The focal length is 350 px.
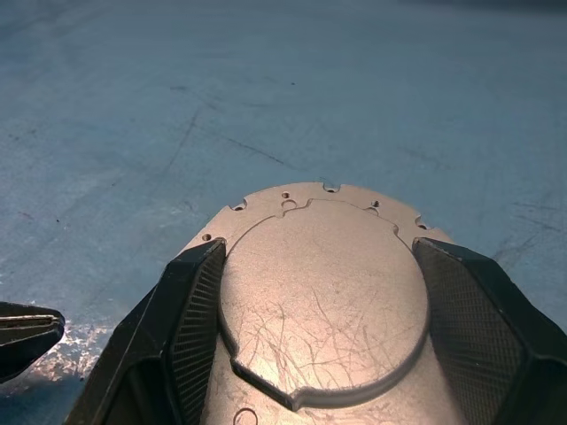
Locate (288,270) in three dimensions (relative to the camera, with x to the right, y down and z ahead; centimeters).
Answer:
(0.2, 1.6, 10.1)

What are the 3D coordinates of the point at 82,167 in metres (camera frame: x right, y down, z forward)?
(-0.120, -0.028, 0.211)

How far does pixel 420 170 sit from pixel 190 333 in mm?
168

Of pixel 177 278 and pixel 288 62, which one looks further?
pixel 288 62

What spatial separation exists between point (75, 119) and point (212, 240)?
20.0cm

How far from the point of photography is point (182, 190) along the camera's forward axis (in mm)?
193

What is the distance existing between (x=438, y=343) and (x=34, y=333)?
0.378ft

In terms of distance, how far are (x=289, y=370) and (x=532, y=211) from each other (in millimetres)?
159

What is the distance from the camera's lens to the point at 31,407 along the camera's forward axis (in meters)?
0.12

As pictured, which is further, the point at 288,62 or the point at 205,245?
the point at 288,62

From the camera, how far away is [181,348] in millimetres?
67

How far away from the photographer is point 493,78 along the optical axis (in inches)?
10.55

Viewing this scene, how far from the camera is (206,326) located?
0.279ft

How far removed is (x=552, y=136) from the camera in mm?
215

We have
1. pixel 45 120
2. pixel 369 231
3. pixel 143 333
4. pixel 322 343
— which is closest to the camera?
pixel 143 333

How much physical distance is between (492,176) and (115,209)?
8.07 inches

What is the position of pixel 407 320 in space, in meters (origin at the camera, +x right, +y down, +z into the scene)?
(0.033, 0.027, 0.090)

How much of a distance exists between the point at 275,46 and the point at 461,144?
19.5 centimetres

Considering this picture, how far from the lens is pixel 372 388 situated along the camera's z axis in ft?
0.26

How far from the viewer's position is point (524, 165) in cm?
19.7

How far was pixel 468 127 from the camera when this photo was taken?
0.741 ft

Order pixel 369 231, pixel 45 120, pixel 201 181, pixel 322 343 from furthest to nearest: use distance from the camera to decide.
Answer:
pixel 45 120
pixel 201 181
pixel 369 231
pixel 322 343

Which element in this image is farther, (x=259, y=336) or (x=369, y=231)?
(x=369, y=231)
